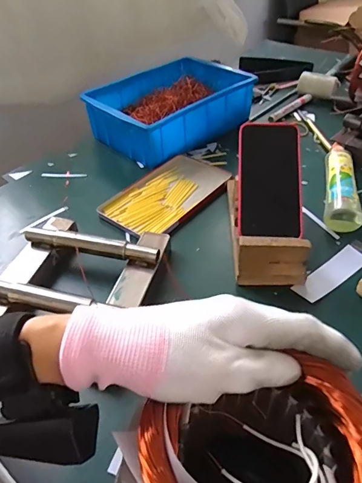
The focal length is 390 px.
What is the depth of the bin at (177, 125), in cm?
75.8
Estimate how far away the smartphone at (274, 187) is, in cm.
51.3
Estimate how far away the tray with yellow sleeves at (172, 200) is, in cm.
62.0
